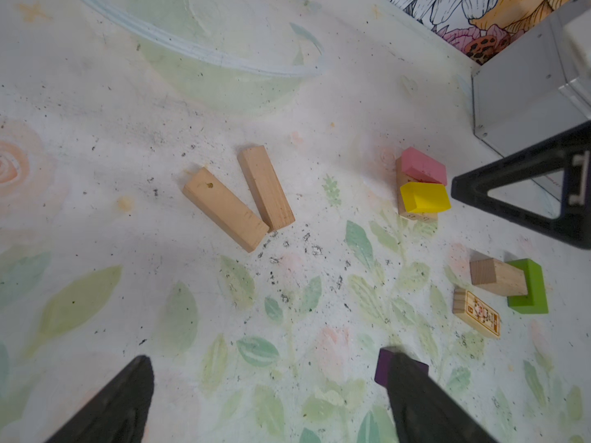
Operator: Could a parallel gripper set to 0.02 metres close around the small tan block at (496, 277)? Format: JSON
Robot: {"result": false}
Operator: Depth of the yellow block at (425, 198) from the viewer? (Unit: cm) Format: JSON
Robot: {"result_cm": 31.9}
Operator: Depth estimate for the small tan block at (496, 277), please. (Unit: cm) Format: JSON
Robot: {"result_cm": 32.9}
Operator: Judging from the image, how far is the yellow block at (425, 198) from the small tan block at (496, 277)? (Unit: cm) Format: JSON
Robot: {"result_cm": 12.6}
